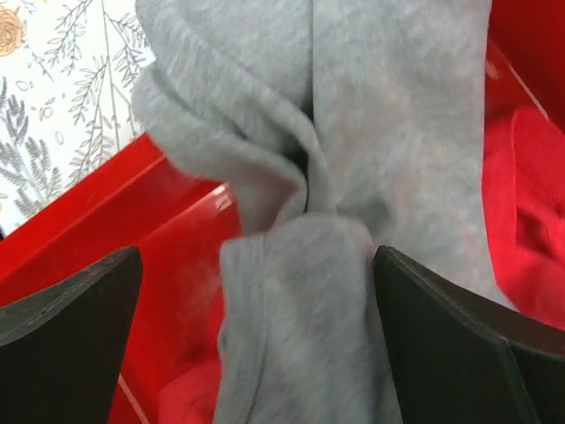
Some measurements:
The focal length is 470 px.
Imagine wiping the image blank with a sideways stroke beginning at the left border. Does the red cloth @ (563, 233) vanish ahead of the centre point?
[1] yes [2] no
2
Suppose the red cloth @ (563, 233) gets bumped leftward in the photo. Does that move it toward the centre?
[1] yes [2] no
1
